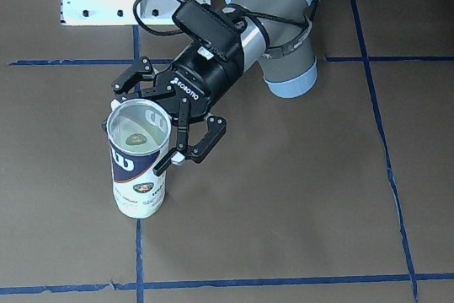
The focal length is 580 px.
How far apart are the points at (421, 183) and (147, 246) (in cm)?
44.5
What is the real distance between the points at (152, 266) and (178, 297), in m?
0.061
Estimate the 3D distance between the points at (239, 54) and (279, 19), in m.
0.068
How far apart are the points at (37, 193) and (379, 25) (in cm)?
68.1
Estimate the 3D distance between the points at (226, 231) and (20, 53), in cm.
46.7
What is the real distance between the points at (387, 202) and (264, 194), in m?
0.191
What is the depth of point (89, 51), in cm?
100.5
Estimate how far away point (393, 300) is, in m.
0.843
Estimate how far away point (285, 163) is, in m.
0.926
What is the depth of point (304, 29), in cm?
77.3
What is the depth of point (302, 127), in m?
0.961
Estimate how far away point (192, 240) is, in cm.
86.6
